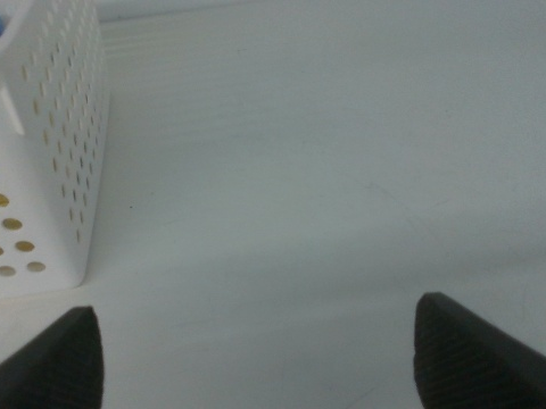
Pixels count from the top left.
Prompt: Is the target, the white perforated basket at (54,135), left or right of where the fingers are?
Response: Going by the photo, left.

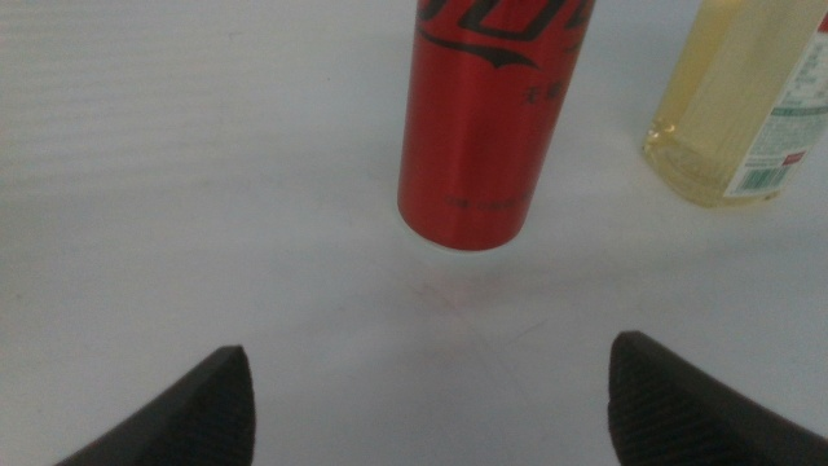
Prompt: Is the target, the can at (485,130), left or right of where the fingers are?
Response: Going by the photo, right.

